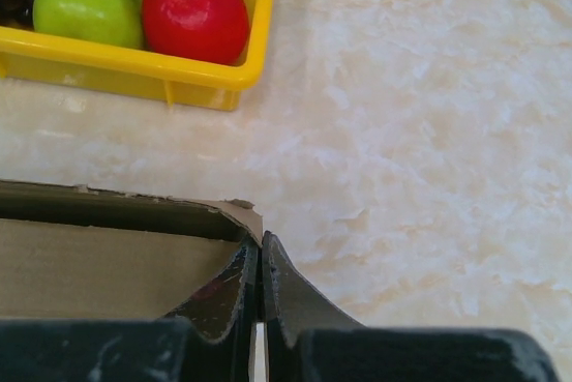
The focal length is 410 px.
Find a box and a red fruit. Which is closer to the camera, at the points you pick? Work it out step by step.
Box: pixel (31, 250), depth ≈ 13.6 cm
Red fruit: pixel (192, 9), depth ≈ 26.8 cm
Comparison: 13.6 < 26.8
Closer: box
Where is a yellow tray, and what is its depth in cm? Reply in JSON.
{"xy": [4, 51], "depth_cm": 25.5}
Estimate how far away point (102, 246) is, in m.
0.139
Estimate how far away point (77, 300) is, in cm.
13.6
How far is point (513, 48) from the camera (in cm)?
38.8
